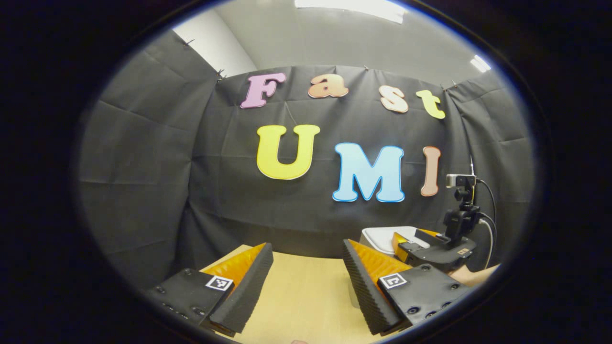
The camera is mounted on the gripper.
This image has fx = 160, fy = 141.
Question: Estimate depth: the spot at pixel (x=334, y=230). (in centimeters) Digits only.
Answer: 75.9

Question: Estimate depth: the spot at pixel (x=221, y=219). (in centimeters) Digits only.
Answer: 82.1

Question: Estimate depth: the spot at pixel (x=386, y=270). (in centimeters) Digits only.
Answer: 8.0

